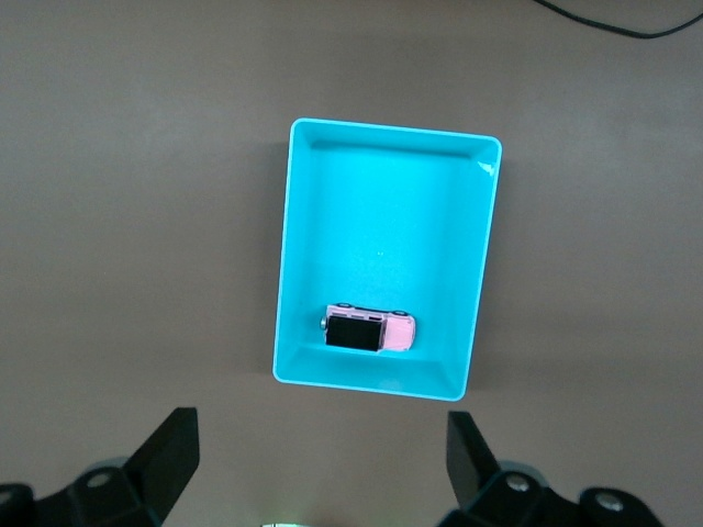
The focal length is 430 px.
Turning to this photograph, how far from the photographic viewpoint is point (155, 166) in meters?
0.597

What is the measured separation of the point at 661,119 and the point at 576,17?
176 mm

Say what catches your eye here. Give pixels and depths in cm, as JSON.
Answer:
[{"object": "bin", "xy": [287, 251], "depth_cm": 50.8}]

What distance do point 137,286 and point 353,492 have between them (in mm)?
453

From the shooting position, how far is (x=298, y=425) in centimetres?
64.3

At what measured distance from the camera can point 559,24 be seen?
1.793 ft

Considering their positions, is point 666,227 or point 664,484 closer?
point 666,227

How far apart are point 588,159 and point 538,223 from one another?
105mm

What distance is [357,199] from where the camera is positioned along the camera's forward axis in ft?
1.934

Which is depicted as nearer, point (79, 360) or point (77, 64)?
point (77, 64)

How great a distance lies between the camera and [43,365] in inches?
25.45

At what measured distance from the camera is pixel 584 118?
1.840 feet

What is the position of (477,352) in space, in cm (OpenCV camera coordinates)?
(17.7, 12.7, 61.2)

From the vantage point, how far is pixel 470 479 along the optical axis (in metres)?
0.118

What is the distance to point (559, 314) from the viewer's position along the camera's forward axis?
0.599 m

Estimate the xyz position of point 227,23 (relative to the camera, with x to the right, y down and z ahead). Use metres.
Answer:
(-0.169, -0.324, 0.565)

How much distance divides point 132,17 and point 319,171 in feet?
1.071
